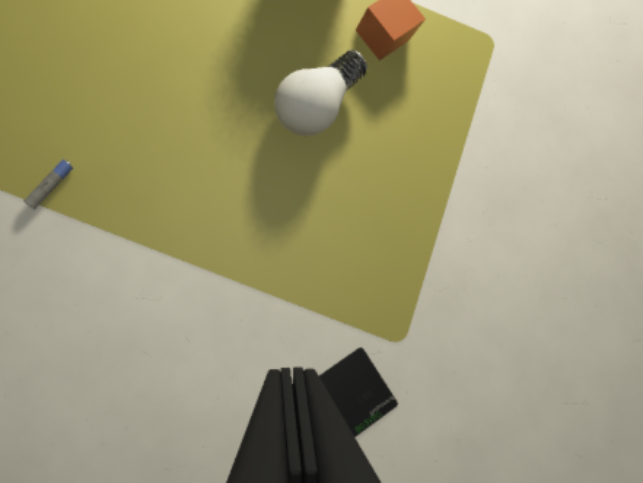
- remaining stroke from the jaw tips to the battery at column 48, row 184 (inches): 10.9
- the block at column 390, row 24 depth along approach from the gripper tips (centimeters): 35.7
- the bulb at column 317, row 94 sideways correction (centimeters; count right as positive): +4.2
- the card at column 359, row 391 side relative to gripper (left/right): right
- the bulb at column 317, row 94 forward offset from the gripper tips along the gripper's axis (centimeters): 29.6
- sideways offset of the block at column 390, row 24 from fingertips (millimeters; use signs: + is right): +108
